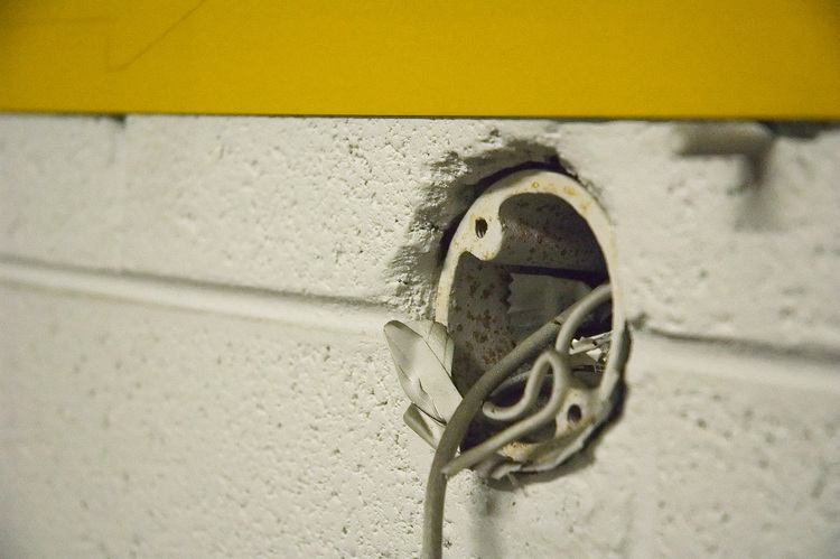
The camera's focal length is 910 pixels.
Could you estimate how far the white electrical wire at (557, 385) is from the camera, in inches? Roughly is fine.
10in
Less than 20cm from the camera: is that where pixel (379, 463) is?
no
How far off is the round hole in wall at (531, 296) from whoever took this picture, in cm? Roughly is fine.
31cm
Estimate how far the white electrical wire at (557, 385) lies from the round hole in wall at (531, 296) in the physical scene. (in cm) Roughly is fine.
6cm
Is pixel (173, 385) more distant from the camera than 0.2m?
yes
